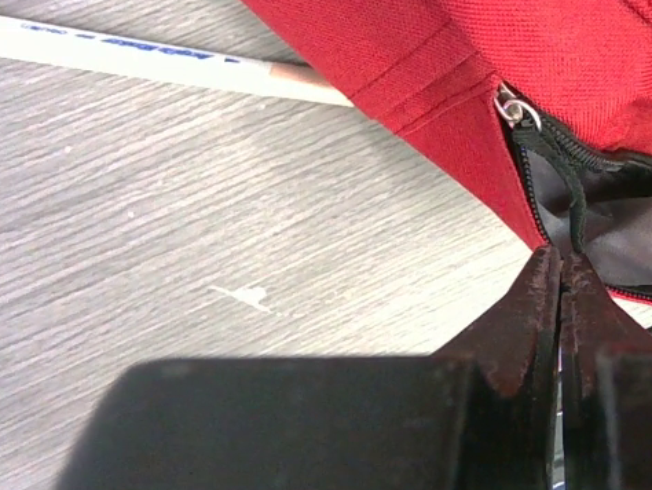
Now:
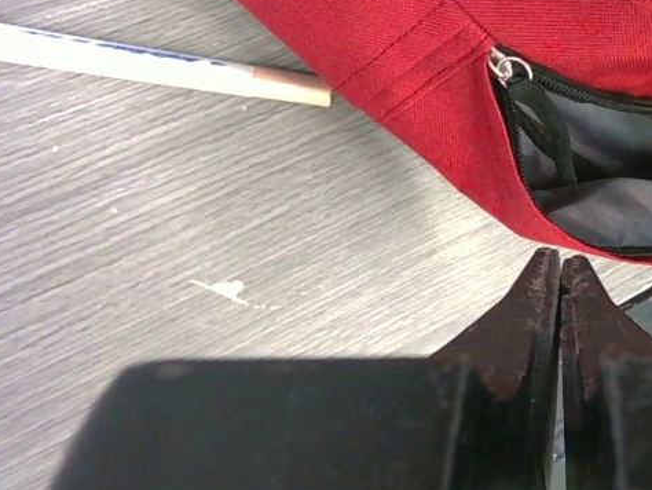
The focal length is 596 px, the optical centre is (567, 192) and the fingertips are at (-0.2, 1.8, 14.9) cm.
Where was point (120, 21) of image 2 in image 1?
[128, 12]
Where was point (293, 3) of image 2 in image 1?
[296, 9]
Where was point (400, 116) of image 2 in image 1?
[417, 132]
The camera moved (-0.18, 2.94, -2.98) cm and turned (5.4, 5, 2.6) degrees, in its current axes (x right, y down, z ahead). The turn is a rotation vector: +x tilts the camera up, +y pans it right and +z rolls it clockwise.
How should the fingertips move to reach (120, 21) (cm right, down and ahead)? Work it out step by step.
In image 1: (128, 12)
Lens distortion: small
Without the rotation = (128, 12) rotated by (-5.4, -5, -2.6) degrees = (47, 83)
Shift in x = 47 − 120 = -73 px
Pixels from centre = 47 − 567 = -520 px
Depth = (focal length × move right − pixels from centre × move ahead) ÷ shift = (596 × (-0.18) − (-520) × (-2.98)) ÷ (-73) = (-107.28 − 1549.6) ÷ (-73) = -1656.88 ÷ (-73) = 22.7 cm
Right of the camera ≈ -17.3 cm
Down from the camera ≈ -6.6 cm
From the fingertips = (right, down, depth) − fingertips = (-17.3, -6.6, 22.7) − (-0.2, 1.8, 14.9) = (-17.1, -8.4, 7.8) cm
Between the fingers? no
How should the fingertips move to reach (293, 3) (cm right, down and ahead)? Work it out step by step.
In image 1: (296, 9)
Lens distortion: small
Without the rotation = (296, 9) rotated by (-5.4, -5, -2.6) degrees = (231, 76)
Shift in y = 76 − 3 = 73 px
Pixels from centre = 76 − 192 = -116 px
Depth = (focal length × move down − pixels from centre × move ahead) ÷ shift = (596 × 2.94 − (-116) × (-2.98)) ÷ 73 = (1752.24 − 345.68) ÷ 73 = 1406.56 ÷ 73 = 19.3 cm
Right of the camera = (x − centre x) × depth ÷ focal length = (293 − 567) × 19.3 ÷ 596 = -8.9 cm
Down from the camera = (y − centre y) × depth ÷ focal length = (3 − 192) × 19.3 ÷ 596 = -6.1 cm
From the fingertips = (right, down, depth) − fingertips = (-8.9, -6.1, 19.3) − (-0.2, 1.8, 14.9) = (-8.7, -7.9, 4.4) cm
Between the fingers? no
